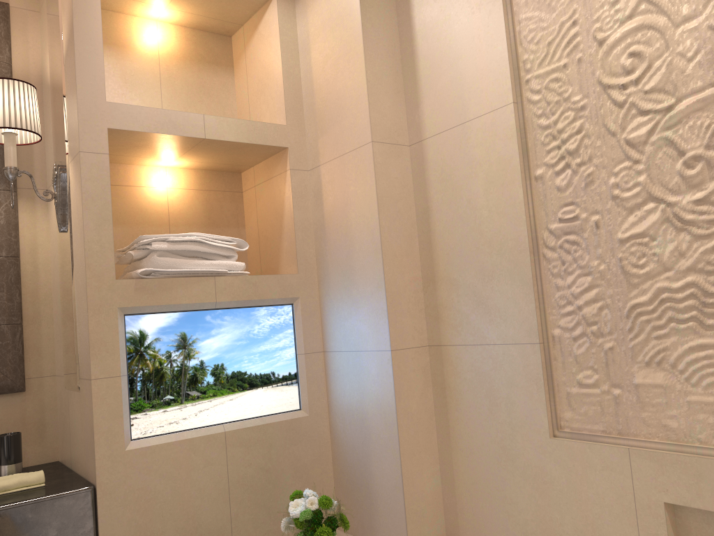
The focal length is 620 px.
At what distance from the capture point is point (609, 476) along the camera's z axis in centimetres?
144

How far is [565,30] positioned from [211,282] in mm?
1228

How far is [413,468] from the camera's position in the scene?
1842 mm

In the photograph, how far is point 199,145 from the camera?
2046 mm

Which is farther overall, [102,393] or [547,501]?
[102,393]

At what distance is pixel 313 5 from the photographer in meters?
2.15

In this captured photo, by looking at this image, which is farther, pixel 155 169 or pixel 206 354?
pixel 155 169

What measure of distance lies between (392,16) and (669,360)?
1.34m

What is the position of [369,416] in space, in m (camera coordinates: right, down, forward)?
(0.04, 0.47, 1.94)

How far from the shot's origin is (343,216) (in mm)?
2029

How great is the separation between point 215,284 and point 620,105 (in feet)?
4.09

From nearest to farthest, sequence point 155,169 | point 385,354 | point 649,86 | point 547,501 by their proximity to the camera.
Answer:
point 649,86
point 547,501
point 385,354
point 155,169

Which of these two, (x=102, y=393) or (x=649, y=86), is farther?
(x=102, y=393)

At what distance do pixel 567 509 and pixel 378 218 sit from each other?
943 millimetres

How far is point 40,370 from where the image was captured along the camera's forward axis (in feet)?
6.78

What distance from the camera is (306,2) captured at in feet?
7.17

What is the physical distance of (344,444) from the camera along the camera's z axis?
6.74ft

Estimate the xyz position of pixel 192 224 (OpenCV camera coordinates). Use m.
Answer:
(-0.61, -0.16, 2.31)

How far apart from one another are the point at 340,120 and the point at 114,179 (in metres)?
0.82

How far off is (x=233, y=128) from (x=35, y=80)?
2.47 feet

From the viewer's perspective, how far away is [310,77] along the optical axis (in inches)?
85.5

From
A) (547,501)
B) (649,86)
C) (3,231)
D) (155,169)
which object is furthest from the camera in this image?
(155,169)

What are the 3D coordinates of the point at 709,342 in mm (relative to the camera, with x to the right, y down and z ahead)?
(730, 154, 1281)
